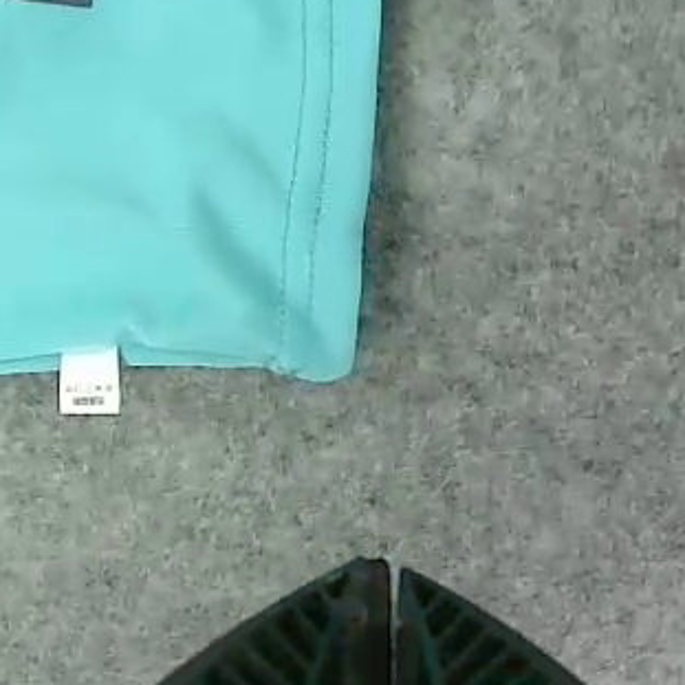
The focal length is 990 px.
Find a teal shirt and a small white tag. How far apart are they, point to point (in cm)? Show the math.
Teal shirt: pixel (20, 164), depth ≈ 22.9 cm
Small white tag: pixel (89, 384), depth ≈ 24.5 cm
Gap in the image plane ≈ 5.1 cm
Depth gap = 24.5 − 22.9 = 1.6 cm
Straight-line distance = √(gap in the image plane² + depth gap²) = √(5.1² + 1.6²) = 5.3 cm
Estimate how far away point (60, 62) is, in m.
0.23
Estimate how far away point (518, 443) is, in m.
0.26
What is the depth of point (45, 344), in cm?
23.8
